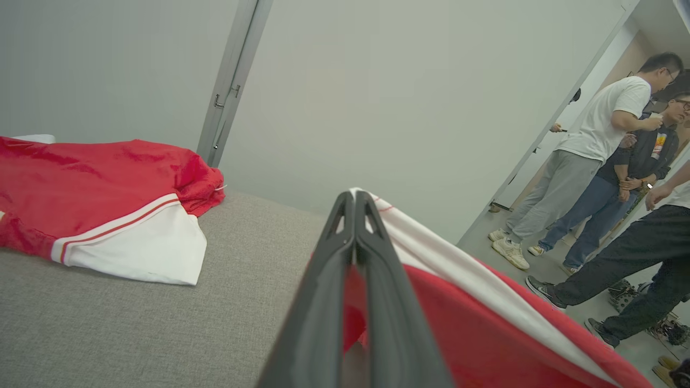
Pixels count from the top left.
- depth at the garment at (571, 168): 156.3 cm
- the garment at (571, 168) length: 61.6 cm
